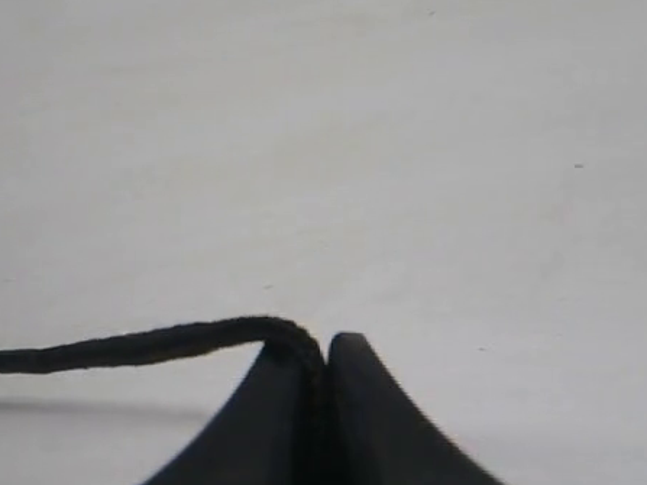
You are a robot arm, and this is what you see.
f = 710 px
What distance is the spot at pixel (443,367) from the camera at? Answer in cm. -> 31.9 centimetres.
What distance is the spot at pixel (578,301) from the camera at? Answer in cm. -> 31.3 centimetres.
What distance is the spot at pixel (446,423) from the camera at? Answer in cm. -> 31.1 centimetres.
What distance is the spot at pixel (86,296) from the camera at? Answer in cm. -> 38.0 centimetres.
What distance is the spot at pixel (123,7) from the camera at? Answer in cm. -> 44.6 centimetres.
